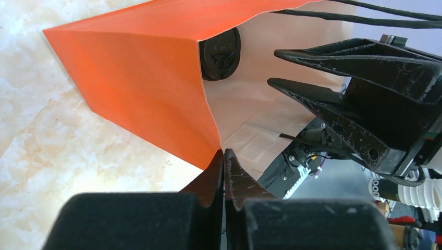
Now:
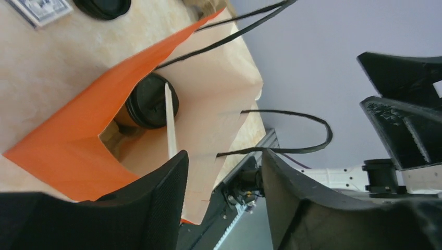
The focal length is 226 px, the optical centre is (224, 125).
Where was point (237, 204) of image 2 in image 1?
[300, 166]
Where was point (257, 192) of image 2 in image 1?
[324, 153]
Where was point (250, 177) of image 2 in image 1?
[315, 137]
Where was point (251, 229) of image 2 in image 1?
[316, 195]
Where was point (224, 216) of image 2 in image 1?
[285, 178]
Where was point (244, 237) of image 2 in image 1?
hidden
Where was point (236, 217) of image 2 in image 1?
[299, 181]
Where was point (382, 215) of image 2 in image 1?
on the gripper
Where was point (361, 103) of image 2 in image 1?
out of view
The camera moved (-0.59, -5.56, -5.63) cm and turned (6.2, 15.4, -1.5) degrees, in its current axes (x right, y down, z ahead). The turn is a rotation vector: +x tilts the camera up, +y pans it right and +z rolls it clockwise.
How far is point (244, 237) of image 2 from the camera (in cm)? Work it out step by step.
Same point in image 1: hidden, so can't triangulate
Depth by eye ≈ 67.0 cm
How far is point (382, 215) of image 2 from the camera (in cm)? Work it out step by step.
Same point in image 1: it moves with the camera, so can't triangulate
Depth by eye ≈ 4.1 cm
